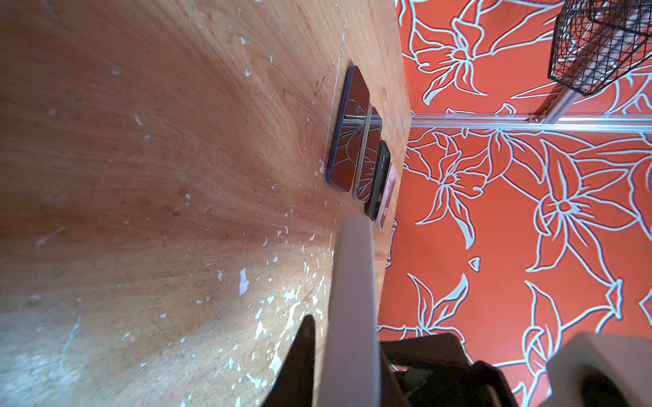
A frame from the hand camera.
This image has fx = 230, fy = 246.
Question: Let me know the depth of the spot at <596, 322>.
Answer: 57.9 centimetres

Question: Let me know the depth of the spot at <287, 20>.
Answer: 18.3 centimetres

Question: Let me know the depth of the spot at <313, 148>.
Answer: 24.5 centimetres

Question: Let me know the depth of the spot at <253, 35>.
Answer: 15.5 centimetres

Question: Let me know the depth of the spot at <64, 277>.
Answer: 9.0 centimetres

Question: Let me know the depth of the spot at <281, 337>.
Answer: 23.5 centimetres

